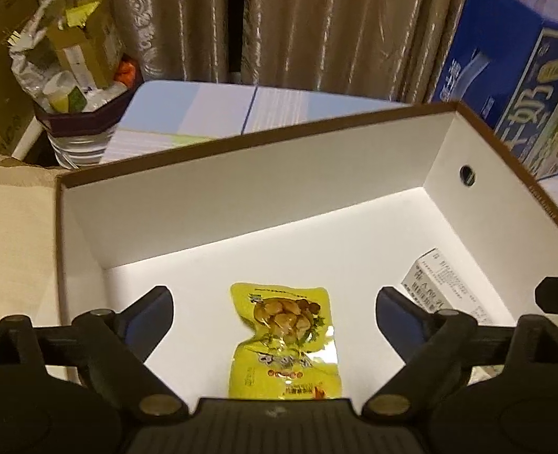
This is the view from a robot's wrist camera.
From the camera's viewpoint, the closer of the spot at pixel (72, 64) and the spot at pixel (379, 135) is the spot at pixel (379, 135).
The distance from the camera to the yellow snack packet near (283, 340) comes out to 277 millimeters.
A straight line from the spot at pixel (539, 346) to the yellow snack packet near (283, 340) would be 214 millimeters long.
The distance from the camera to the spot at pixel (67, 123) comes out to 791 millimeters.
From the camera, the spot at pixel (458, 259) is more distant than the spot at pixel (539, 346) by 257 millimeters.
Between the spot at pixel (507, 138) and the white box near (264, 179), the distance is 232 millimeters.
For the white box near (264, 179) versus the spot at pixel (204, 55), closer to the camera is the white box near (264, 179).
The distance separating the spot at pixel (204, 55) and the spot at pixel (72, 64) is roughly 567 millimeters.
